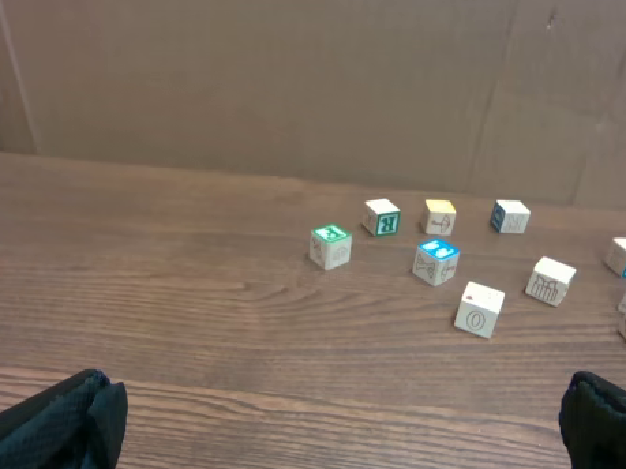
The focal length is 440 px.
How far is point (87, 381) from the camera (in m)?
0.088
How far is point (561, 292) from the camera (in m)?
0.398
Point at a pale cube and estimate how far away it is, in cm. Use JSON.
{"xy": [480, 306], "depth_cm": 35.3}
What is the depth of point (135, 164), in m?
0.636
